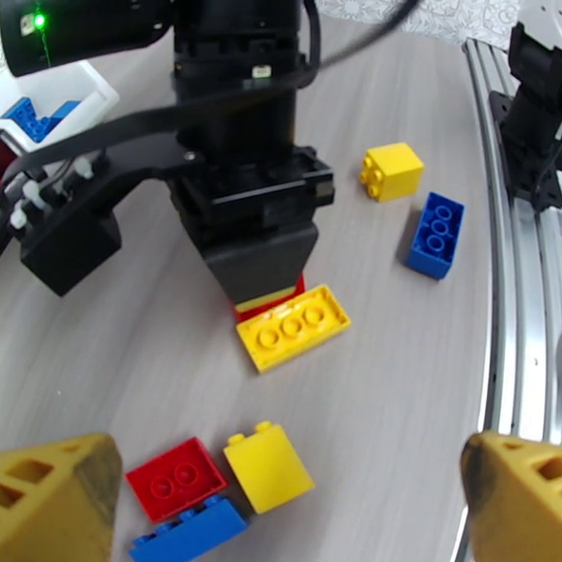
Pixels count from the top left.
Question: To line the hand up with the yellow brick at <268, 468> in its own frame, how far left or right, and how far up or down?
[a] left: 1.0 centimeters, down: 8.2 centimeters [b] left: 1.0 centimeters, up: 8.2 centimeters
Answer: a

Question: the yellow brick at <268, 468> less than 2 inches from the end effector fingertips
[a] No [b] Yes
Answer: a

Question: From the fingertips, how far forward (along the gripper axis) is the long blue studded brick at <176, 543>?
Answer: 1.5 centimeters

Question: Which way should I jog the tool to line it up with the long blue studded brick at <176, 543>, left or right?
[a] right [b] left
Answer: b

